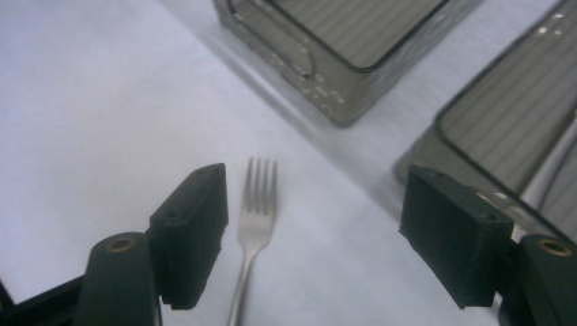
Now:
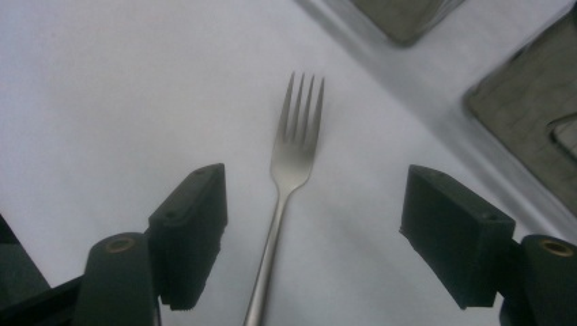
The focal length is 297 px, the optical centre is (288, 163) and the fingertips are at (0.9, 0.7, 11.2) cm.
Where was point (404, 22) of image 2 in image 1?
[339, 112]
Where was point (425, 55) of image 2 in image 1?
[362, 133]
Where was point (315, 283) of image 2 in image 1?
out of view
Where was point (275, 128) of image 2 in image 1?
[241, 199]
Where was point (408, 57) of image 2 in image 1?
[349, 136]
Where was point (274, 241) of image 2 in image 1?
[241, 295]
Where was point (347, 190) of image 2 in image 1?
[302, 250]
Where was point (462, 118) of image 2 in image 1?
[393, 184]
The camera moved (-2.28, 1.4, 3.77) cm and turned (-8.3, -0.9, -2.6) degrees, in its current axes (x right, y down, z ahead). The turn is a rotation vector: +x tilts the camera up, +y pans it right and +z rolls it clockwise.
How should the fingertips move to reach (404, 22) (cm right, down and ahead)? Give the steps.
Match in image 1: (339, 112)
Lens distortion: small
With the camera's turn undone = (339, 112) rotated by (8.3, 0.9, 2.6) degrees = (349, 69)
Disparity in x = 349 - 404 = -55 px
Pixels from centre = 349 - 288 = 61 px
Depth = (focal length · move right - pixels from centre · move ahead) / disparity = (297 · (-2.28) - 61 · 3.77) / (-55) = (-677.16 - 229.97) / (-55) = -907.13 / (-55) = 16.5 cm
Right of the camera = (x - centre x) · depth / focal length = (404 - 288) · 16.5 / 297 = 6.4 cm
Down from the camera = (y - centre y) · depth / focal length = (22 - 163) · 16.5 / 297 = -7.8 cm
Offset = (right, down, depth) - fingertips = (6.4, -7.8, 16.5) - (0.9, 0.7, 11.2) = (5.5, -8.5, 5.3) cm
Between the fingers? no
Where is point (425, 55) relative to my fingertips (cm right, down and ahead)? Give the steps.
Match in image 1: (362, 133)
Lens distortion: small
With the camera's turn undone = (362, 133) rotated by (8.3, 0.9, 2.6) degrees = (371, 92)
Disparity in x = 371 - 425 = -54 px
Pixels from centre = 371 - 288 = 83 px
Depth = (focal length · move right - pixels from centre · move ahead) / disparity = (297 · (-2.28) - 83 · 3.77) / (-54) = (-677.16 - 312.91) / (-54) = -990.07 / (-54) = 18.3 cm
Right of the camera = (x - centre x) · depth / focal length = (425 - 288) · 18.3 / 297 = 8.4 cm
Down from the camera = (y - centre y) · depth / focal length = (55 - 163) · 18.3 / 297 = -6.7 cm
Offset = (right, down, depth) - fingertips = (8.4, -6.7, 18.3) - (0.9, 0.7, 11.2) = (7.5, -7.4, 7.1) cm
Between the fingers? no
